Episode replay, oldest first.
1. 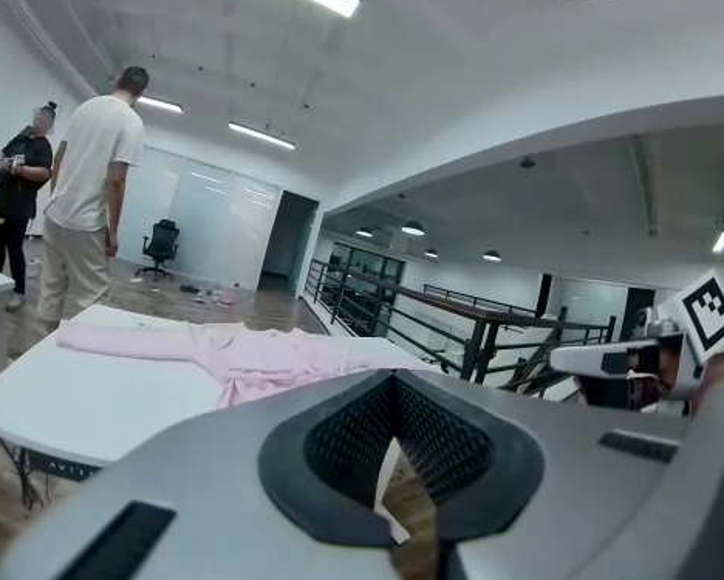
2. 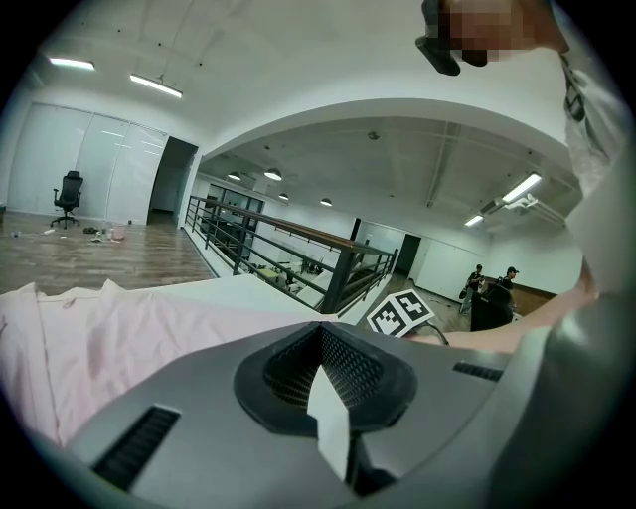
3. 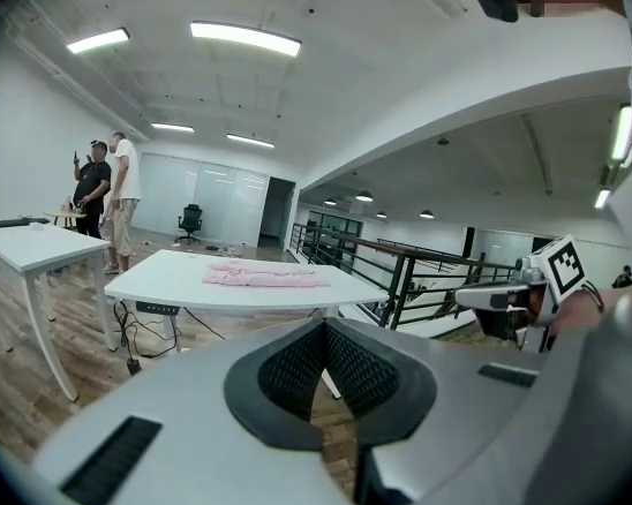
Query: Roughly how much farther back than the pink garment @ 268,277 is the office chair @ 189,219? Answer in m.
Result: Roughly 3.51 m
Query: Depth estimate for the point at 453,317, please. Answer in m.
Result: Roughly 2.24 m
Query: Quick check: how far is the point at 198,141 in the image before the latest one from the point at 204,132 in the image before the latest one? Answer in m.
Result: Roughly 0.30 m
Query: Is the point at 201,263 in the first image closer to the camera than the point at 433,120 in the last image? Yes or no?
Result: No
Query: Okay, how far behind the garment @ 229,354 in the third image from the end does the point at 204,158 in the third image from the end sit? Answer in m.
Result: Roughly 3.14 m
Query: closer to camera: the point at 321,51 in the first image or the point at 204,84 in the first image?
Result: The point at 321,51 in the first image
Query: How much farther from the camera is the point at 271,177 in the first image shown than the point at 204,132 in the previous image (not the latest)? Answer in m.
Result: 1.57 m
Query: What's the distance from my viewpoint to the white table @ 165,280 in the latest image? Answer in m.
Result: Roughly 0.56 m
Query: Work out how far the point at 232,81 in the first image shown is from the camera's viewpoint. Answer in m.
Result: Roughly 2.91 m
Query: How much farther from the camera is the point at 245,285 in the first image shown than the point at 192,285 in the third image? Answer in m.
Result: 4.23 m
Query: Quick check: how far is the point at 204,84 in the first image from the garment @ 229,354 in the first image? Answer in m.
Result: Roughly 5.49 m
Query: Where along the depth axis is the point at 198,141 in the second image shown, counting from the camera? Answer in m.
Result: Roughly 2.96 m
